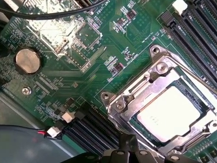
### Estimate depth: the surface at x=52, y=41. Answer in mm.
approximately 149 mm

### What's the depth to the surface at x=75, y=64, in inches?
approximately 6 in

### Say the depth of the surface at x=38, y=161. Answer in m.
approximately 0.17 m

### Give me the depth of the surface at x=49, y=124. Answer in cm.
approximately 17 cm

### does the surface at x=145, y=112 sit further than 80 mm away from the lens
yes

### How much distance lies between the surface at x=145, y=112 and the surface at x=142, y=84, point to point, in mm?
approximately 24 mm

